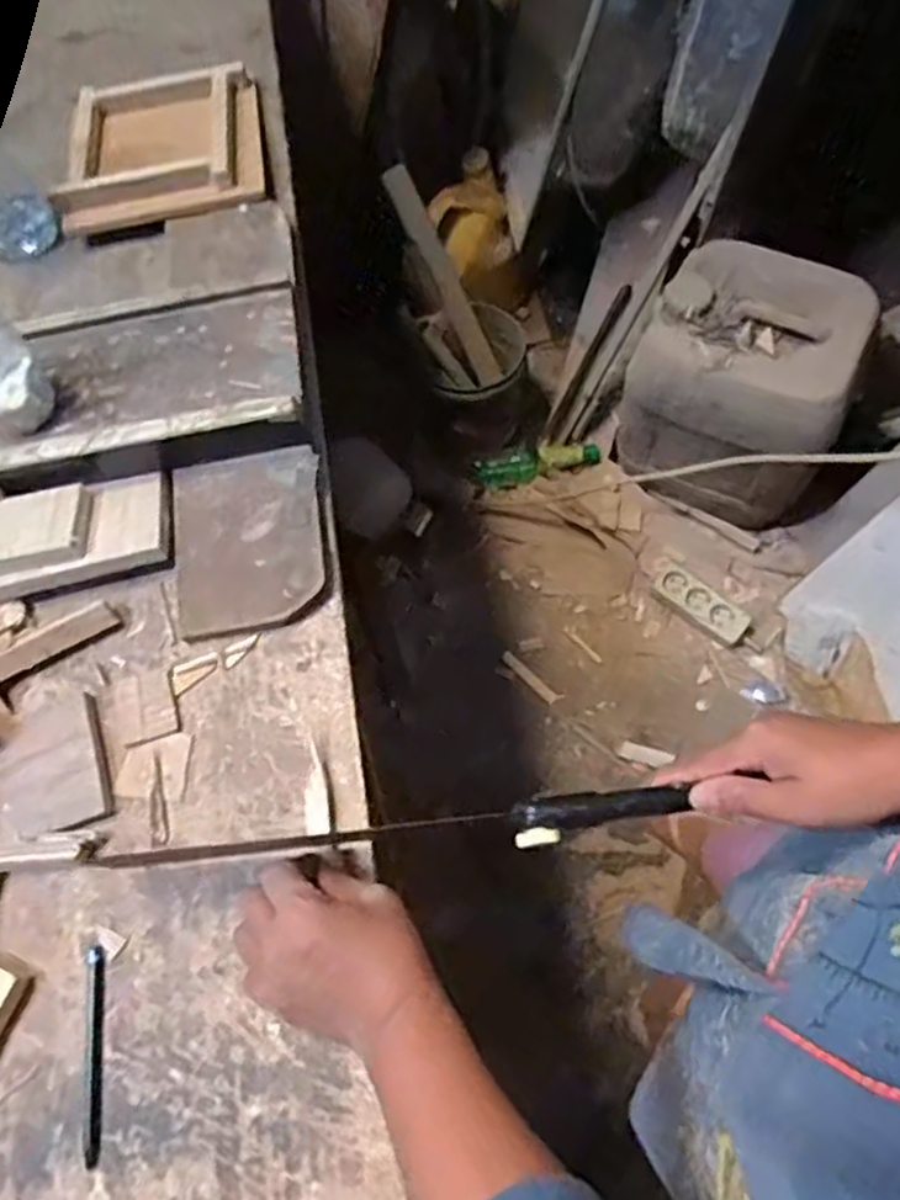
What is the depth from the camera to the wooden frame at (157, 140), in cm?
71.3
